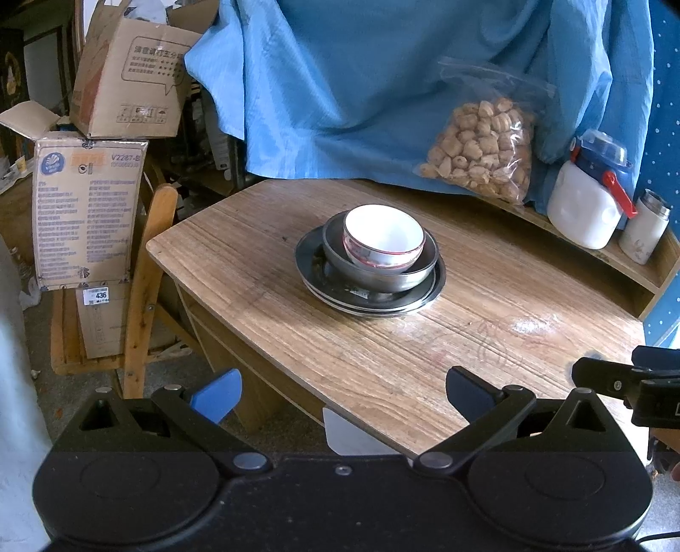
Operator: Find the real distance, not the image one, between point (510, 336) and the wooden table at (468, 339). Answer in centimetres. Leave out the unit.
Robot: 5.7
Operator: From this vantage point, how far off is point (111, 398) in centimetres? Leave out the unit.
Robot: 7.2
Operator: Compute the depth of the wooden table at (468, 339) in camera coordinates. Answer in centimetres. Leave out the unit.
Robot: 31.9
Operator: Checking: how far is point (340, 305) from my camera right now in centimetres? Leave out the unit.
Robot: 30.2
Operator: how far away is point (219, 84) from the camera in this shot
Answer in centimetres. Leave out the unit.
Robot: 37.1
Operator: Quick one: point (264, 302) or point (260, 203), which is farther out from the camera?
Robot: point (260, 203)
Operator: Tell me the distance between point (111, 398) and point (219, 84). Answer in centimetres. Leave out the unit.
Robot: 46.6
